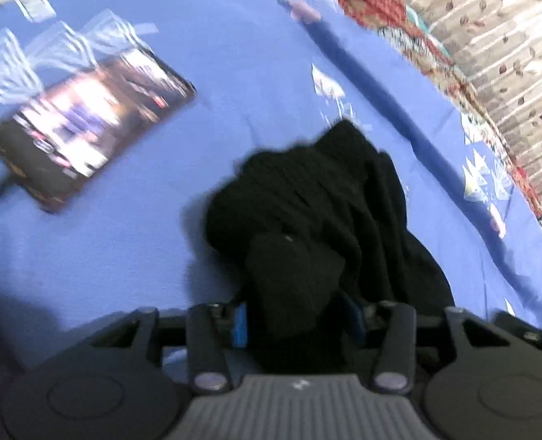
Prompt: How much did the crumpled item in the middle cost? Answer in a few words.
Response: Can't tell from the photo.

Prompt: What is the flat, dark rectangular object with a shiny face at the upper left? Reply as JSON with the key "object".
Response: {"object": "smartphone"}

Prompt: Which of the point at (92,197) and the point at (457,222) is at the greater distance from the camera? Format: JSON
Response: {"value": "point at (457,222)"}

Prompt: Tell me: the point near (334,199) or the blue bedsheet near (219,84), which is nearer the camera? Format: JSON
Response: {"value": "point near (334,199)"}

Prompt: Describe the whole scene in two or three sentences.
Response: A crumpled piece of black fabric lies on a blue printed sheet, with black gripper parts in front of it at the bottom of the view. A blurry phone-like device is at the upper left. Part of a colourful floral-looking fabric shows at the upper right.

